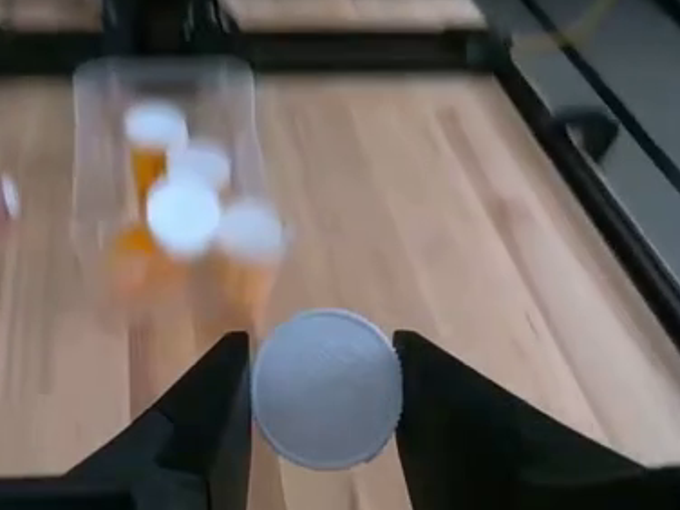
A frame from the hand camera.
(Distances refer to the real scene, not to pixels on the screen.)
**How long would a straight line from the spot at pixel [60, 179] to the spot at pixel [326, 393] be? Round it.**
Around 18 inches

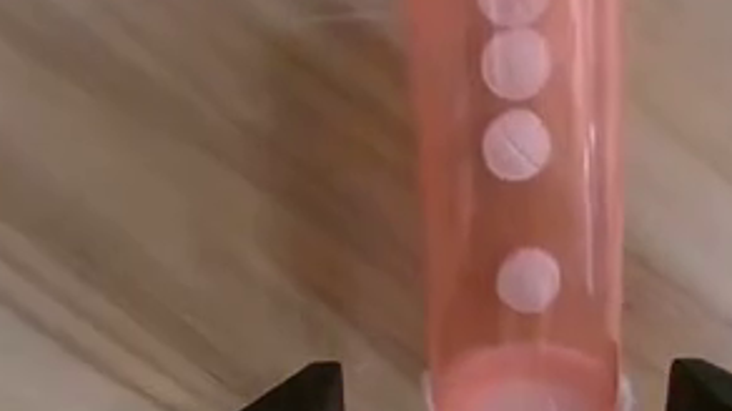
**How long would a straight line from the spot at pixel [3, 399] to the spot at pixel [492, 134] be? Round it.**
Around 3 inches

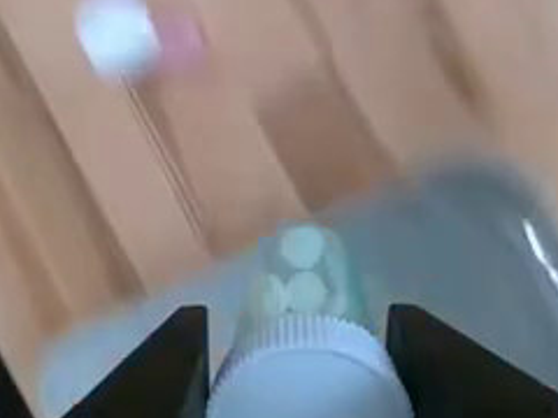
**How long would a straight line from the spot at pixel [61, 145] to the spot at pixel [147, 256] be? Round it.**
Around 3 inches

